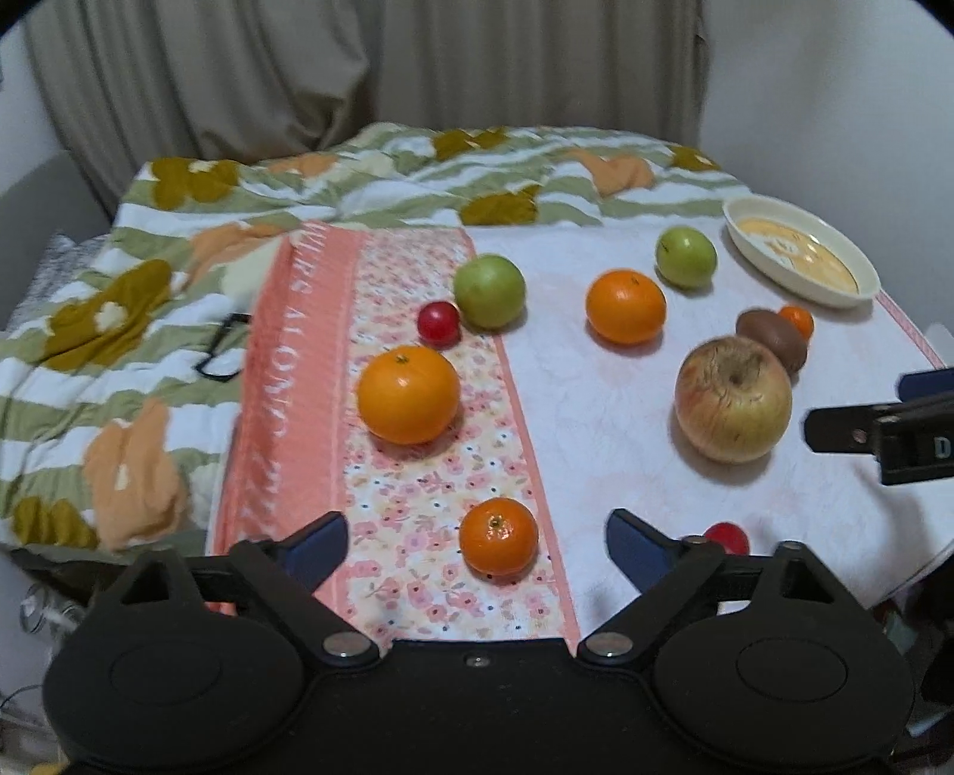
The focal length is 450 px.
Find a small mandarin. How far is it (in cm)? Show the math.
Pixel: (498, 544)
Edges: (459, 540), (538, 540)
Apparent span = 538 − 459 = 79 px
True span ≈ 3.7 cm
Depth = focal length × true span / apparent span = 450 × 3.7 / 79 = 21.1 cm
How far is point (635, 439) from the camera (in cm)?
25.7
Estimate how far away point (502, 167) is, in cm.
94.4
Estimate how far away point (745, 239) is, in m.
0.35
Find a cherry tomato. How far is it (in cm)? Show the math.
Pixel: (439, 322)
Edges: (416, 329), (460, 322)
Apparent span = √((460 − 416)² + (329 − 322)²) = 45 px
True span ≈ 3.1 cm
Depth = focal length × true span / apparent span = 450 × 3.1 / 45 = 31.0 cm
